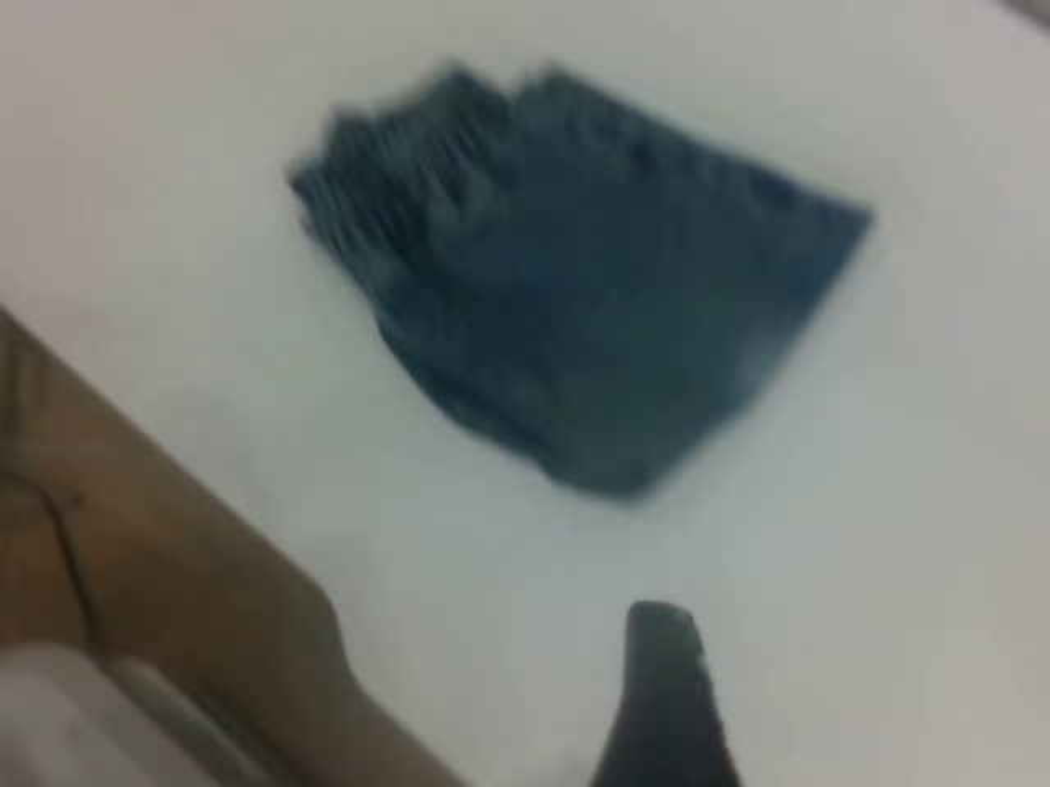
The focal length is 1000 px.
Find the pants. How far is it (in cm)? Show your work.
Position in the image: (591, 295)
Opposite edges: (330, 128), (766, 377)
Size in pixels = √((766 - 330)² + (377 - 128)²) = 502 px
Real size ≈ 30.0 cm
Distance = focal length · real size / size in pixels = 1000 · 30.0 / 502 = 59.8 cm
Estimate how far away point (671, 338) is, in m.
0.56
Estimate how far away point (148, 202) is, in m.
0.61
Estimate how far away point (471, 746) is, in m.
0.51
